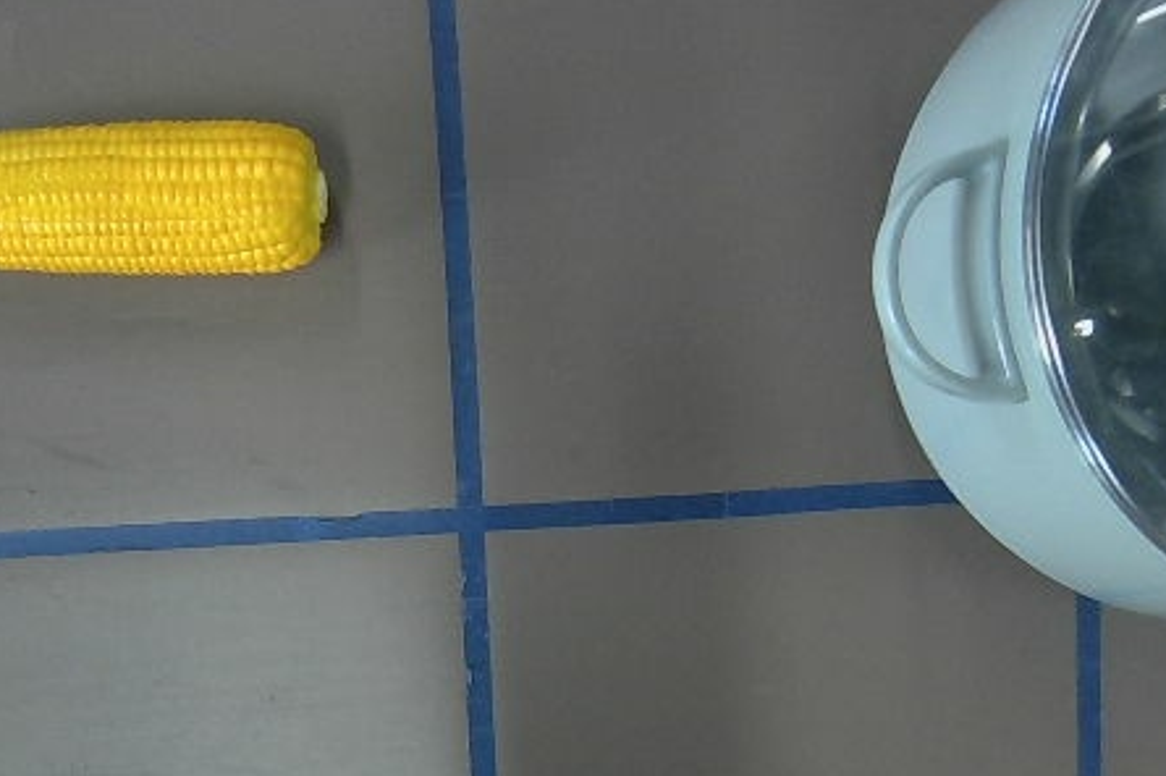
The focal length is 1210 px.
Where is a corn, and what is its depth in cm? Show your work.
Location: (137, 197)
Edges: (57, 129), (57, 271)
Size in the image = 271 - 129 = 142 px
Physical size ≈ 4.7 cm
Depth = focal length × physical size / size in the image = 1210 × 4.7 / 142 = 40.0 cm
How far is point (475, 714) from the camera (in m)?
0.465
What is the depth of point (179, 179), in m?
0.404
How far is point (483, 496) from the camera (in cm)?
45.9
